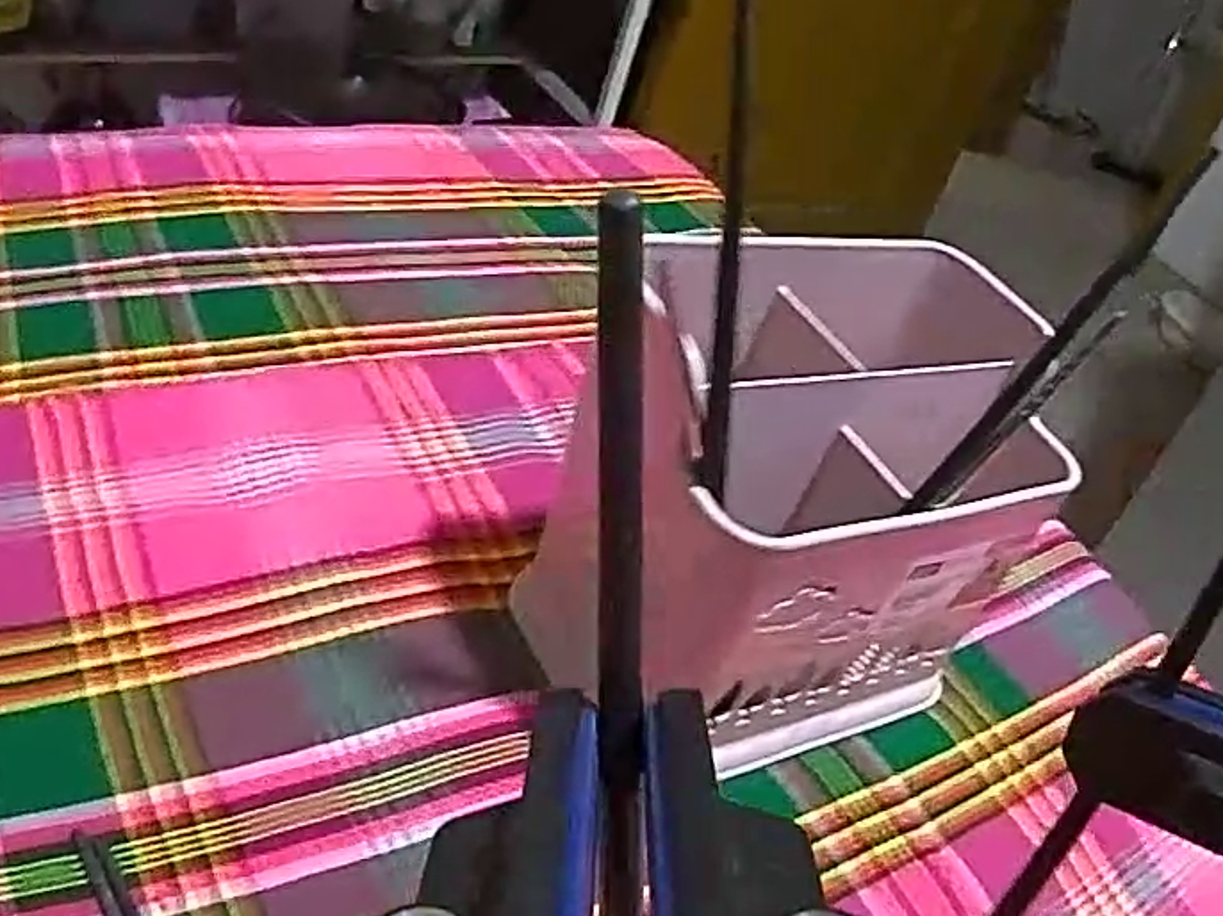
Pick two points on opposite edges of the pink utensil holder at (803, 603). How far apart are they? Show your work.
True size ≈ 17.0 cm
Edge pixels: (861, 239), (861, 727)
Apparent size = 727 - 239 = 488 px
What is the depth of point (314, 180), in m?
0.57
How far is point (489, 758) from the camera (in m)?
0.32
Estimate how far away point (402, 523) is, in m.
0.39
